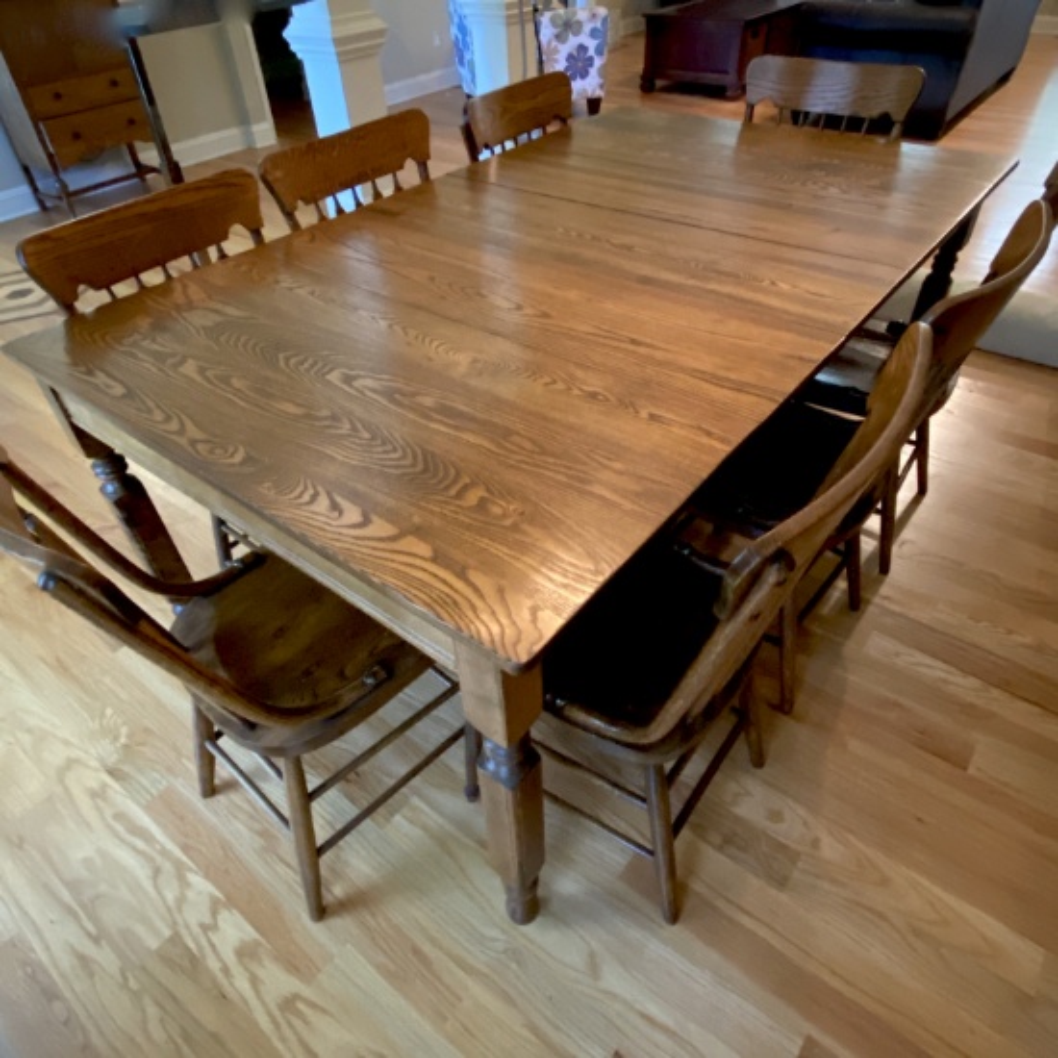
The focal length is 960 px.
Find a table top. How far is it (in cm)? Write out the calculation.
Location: (506, 358)
Endpoints: (122, 451), (1007, 166)
Span in the image = √((1007 - 122)² + (451 - 166)²) = 930 px
Physical span ≈ 174.4 cm
Distance = focal length × physical span / span in the image = 960 × 174.4 / 930 = 180.0 cm
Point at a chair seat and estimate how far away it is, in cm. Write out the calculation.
Location: (295, 651)
Endpoints: (179, 614), (408, 683)
Span in the image = √((408 - 179)² + (683 - 614)²) = 239 px
Physical span ≈ 45.2 cm
Distance = focal length × physical span / span in the image = 960 × 45.2 / 239 = 181.6 cm
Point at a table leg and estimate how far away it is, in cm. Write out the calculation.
Location: (508, 772)
Endpoints: (487, 654), (528, 922)
Span in the image = √((528 - 487)² + (922 - 654)²) = 271 px
Physical span ≈ 44.4 cm
Distance = focal length × physical span / span in the image = 960 × 44.4 / 271 = 157.3 cm
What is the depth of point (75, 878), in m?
2.031
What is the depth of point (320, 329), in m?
1.875
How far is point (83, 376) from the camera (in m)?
1.784
